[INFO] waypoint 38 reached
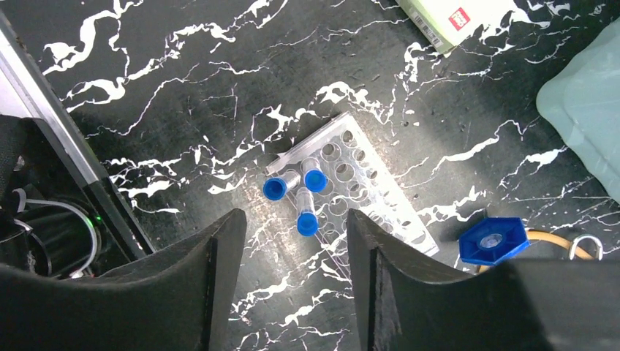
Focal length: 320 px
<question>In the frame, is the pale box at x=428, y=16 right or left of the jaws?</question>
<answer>right</answer>
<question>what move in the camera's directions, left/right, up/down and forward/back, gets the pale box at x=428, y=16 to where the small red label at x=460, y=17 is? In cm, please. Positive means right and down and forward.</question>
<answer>(2.2, 0.3, -0.3)</answer>
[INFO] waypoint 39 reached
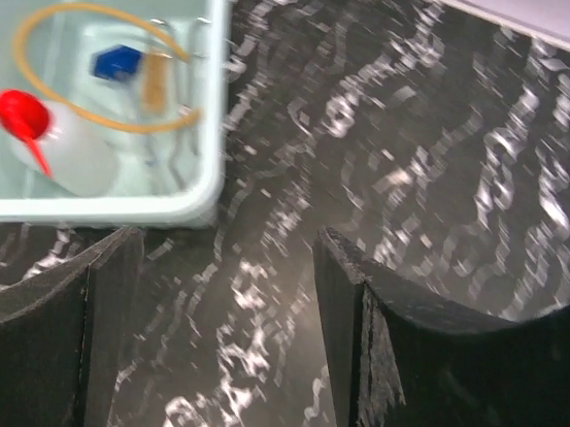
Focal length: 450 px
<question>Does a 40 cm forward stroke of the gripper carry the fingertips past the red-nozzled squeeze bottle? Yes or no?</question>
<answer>Yes.</answer>
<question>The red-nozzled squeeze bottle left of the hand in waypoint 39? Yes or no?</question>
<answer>Yes.</answer>
